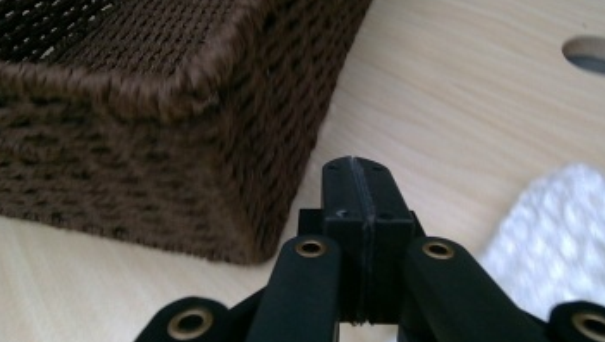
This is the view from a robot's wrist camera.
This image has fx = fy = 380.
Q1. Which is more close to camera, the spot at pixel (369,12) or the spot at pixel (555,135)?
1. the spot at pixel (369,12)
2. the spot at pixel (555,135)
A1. 2. the spot at pixel (555,135)

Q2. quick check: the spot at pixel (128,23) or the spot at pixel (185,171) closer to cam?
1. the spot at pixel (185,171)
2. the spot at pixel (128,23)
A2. 1. the spot at pixel (185,171)

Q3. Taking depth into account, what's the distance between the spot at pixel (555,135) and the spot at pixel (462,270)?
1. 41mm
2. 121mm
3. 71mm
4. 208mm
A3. 4. 208mm

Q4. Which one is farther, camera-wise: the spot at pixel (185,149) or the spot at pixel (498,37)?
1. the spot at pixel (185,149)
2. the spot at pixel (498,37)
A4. 2. the spot at pixel (498,37)

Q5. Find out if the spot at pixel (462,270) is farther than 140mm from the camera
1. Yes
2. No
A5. 2. No

